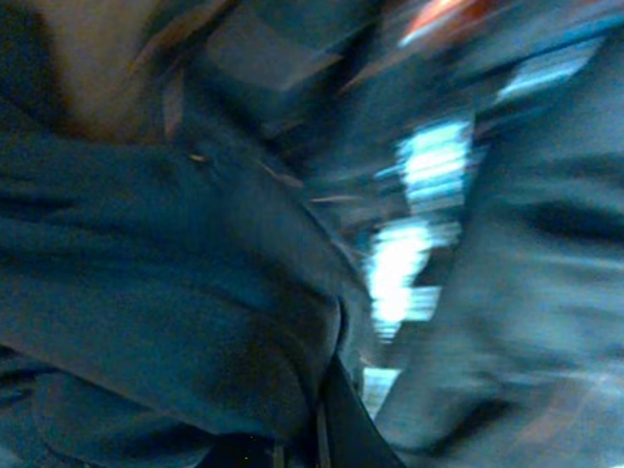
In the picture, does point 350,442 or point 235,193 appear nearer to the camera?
point 350,442

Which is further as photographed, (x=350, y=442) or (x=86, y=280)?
(x=86, y=280)

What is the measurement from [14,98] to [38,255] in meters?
0.04

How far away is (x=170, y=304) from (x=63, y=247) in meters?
0.04

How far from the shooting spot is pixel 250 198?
0.419 ft

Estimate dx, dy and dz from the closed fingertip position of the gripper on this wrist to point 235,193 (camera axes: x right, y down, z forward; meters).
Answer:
(-0.020, -0.047, 0.031)

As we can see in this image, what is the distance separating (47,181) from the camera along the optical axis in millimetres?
115

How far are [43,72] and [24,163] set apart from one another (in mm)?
25

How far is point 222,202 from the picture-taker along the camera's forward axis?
0.411 ft

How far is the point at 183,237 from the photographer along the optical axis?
12.4 cm

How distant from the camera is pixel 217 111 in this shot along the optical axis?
4.69 inches

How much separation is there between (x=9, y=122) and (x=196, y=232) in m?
0.06

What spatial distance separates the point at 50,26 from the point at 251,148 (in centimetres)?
6.0

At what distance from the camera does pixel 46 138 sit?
0.375 feet

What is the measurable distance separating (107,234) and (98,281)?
0.01m

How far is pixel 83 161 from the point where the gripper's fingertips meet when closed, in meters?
0.09

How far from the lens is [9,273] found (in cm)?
11.6

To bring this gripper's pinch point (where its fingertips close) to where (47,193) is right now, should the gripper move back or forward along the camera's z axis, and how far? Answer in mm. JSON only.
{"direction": "forward", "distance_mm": 21}

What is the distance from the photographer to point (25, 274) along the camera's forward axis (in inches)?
4.60

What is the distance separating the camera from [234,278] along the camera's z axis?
0.13 m

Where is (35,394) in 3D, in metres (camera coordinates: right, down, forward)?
(-0.084, 0.049, 0.125)

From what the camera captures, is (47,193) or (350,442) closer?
(350,442)

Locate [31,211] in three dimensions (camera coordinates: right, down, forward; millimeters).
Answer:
(-80, -6, 117)

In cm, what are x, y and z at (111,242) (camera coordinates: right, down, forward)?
(-5.8, 0.2, 12.1)
